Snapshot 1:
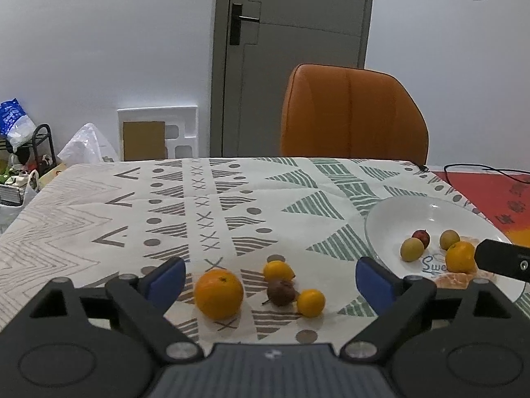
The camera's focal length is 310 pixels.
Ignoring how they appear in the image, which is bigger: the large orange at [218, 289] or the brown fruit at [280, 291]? the large orange
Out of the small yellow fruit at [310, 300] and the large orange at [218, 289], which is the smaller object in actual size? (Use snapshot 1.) the small yellow fruit
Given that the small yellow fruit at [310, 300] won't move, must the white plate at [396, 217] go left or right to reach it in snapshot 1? left
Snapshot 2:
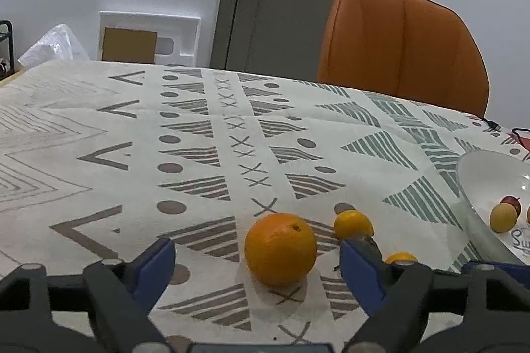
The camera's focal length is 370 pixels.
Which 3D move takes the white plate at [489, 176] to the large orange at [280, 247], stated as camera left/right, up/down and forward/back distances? left by 22.0 cm, down by 2.8 cm, back by 12.8 cm
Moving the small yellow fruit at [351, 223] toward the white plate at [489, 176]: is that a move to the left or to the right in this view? right
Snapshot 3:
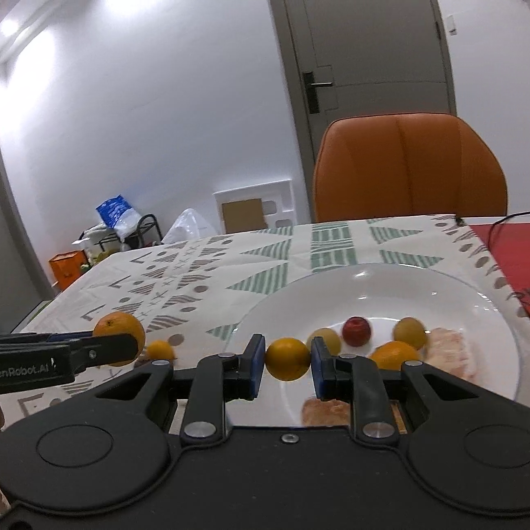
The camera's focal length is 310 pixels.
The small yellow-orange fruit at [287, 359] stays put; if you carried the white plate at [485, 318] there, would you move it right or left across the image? left
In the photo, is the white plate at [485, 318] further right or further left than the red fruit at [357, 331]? right
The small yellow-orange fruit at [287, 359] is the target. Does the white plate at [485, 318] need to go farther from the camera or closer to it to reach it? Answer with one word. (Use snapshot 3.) closer
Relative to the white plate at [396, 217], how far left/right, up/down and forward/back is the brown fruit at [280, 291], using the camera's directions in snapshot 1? left by 14.8 cm, down by 5.2 cm, back by 10.7 cm
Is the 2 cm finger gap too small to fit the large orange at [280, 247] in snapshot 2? yes
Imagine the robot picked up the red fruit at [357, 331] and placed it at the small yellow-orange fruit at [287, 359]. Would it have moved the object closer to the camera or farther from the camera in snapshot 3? closer
